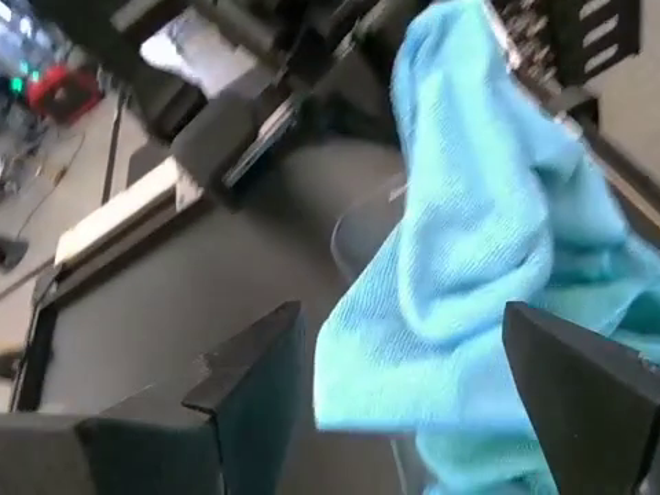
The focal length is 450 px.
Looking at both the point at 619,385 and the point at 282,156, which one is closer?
the point at 619,385

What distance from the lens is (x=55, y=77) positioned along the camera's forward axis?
138.20 inches

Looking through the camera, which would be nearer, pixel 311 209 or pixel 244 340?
pixel 244 340

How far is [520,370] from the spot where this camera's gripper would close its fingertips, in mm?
27

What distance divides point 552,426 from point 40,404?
2.273ft

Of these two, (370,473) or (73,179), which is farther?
(73,179)

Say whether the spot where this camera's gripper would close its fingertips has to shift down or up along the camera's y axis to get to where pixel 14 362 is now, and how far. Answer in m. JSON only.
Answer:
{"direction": "down", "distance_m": 0.142}

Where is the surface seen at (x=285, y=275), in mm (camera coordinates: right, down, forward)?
(-47, 30, 486)

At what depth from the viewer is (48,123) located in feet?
13.002

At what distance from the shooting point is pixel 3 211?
356.4cm

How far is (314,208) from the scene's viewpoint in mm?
518

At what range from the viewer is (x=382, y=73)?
0.212 m

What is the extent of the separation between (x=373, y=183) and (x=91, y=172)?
10.234ft

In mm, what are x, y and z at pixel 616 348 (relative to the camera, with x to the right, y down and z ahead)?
(51, 18, 75)

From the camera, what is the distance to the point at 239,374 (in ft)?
0.228

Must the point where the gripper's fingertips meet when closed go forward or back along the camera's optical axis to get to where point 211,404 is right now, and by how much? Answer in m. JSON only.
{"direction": "back", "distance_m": 0.047}

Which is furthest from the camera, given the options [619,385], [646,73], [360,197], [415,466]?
[646,73]

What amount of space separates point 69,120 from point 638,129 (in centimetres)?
399.0

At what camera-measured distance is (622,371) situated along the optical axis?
0.065m

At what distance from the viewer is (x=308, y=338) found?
425 millimetres

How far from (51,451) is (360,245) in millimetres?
418

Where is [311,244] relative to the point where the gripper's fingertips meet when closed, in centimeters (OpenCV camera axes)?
(-3.9, -2.4, 38.3)

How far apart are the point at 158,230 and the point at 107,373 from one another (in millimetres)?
205

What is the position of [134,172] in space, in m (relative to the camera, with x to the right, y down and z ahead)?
(-1.154, -0.444, 2.736)

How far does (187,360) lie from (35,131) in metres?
4.312

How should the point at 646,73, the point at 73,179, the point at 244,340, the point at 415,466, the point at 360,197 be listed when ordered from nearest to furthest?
the point at 244,340 → the point at 415,466 → the point at 360,197 → the point at 646,73 → the point at 73,179

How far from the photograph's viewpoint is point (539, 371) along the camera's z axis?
85 millimetres
